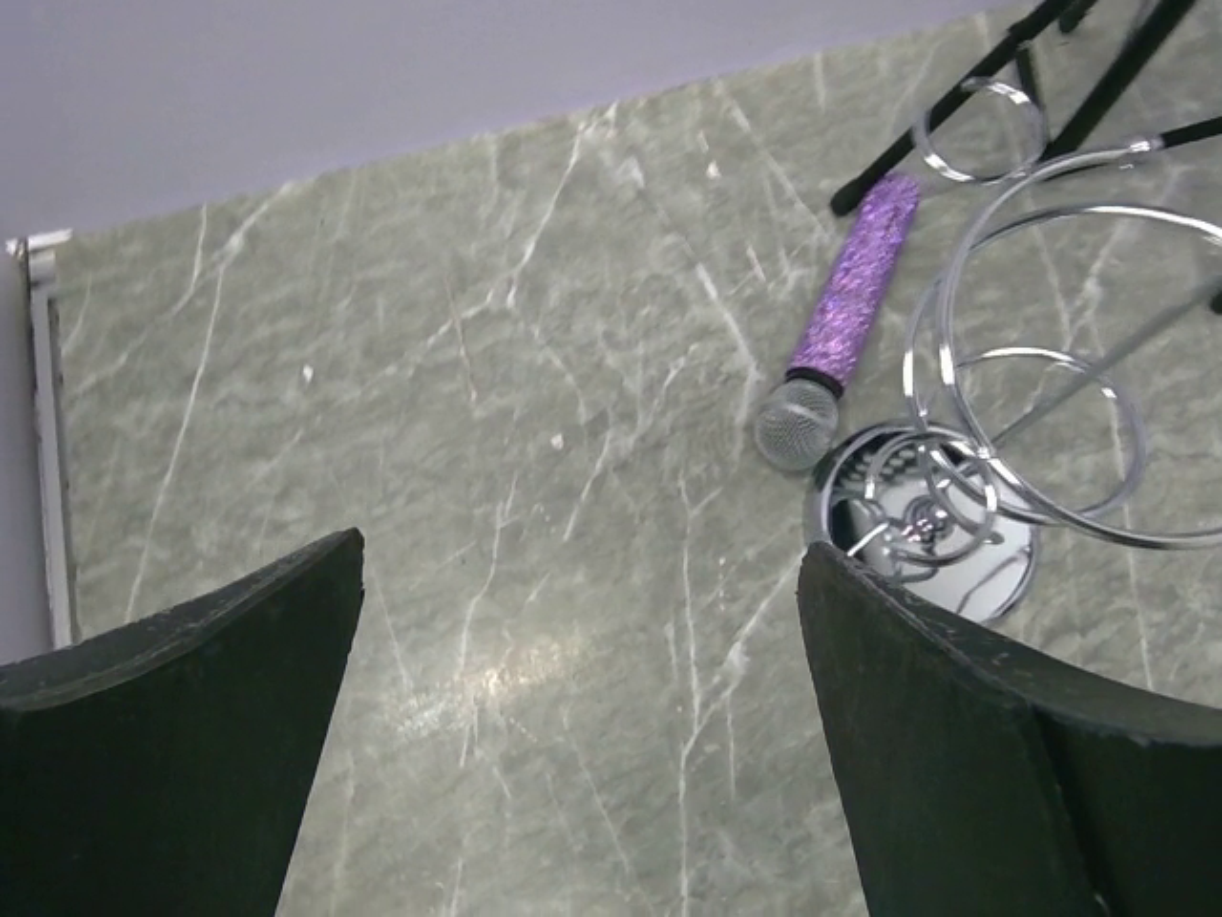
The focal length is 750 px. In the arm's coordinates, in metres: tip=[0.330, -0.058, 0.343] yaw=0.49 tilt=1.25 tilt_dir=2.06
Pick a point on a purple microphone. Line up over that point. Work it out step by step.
Purple microphone: pixel (850, 287)
Where the gripper would land: (599, 687)
Offset right in the picture ≈ 0.166 m
Offset up in the picture ≈ 0.260 m
Picture right, in the arm's axes = (cos(yaw), sin(yaw)) = (cos(0.49), sin(0.49)) = (0.882, 0.471)
Picture up, in the arm's axes = (-sin(yaw), cos(yaw)) = (-0.471, 0.882)
Move = offset right · picture right + offset up · picture up = 0.166 · (0.882, 0.471) + 0.260 · (-0.471, 0.882) = (0.024, 0.308) m
Target = tip + move = (0.330, -0.058) + (0.024, 0.308) = (0.354, 0.250) m
Distance to move = √(0.024² + 0.308²) = 0.309 m
Lined up to begin with (within 0.02 m)? 0.309 ≥ 0.02, so no
